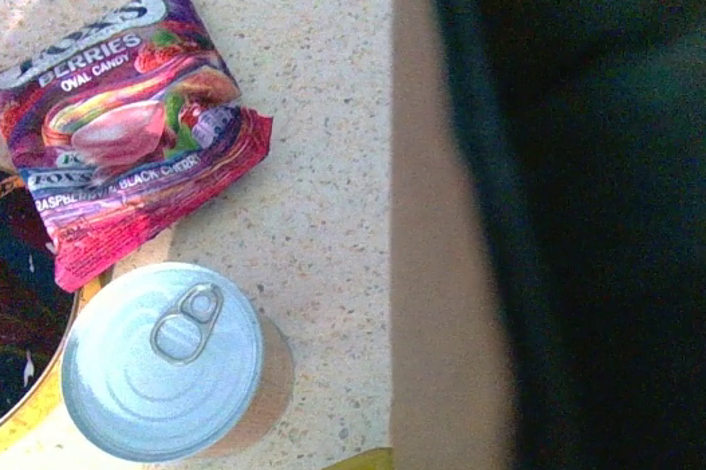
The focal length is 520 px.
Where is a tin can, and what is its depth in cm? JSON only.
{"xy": [176, 372], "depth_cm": 19.2}
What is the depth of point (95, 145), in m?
0.253
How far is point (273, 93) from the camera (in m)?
0.302
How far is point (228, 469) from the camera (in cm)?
23.9
